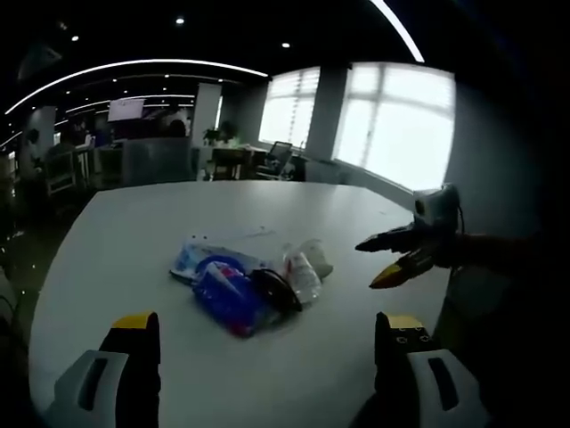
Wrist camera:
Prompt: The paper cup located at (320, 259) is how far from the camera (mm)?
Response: ~423 mm.

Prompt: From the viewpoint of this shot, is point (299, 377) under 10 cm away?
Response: No.

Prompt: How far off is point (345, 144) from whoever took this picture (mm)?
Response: ~2415 mm.

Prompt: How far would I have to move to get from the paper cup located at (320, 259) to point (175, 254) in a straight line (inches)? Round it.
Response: ~14 in.

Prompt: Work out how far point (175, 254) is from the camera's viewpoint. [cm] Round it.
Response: ~41 cm.

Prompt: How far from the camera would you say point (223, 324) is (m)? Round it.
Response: ~0.28 m.

